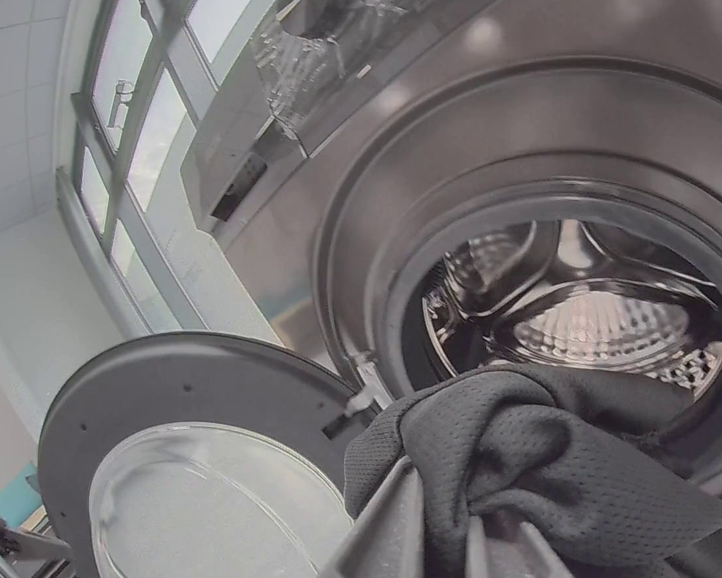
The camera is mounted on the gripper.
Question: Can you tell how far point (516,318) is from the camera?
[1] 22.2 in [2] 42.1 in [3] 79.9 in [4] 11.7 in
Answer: [1]

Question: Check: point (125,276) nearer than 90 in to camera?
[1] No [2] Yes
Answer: [1]

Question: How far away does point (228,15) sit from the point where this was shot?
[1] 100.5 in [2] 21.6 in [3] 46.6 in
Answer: [3]

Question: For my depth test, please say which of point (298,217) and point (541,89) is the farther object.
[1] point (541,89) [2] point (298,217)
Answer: [2]

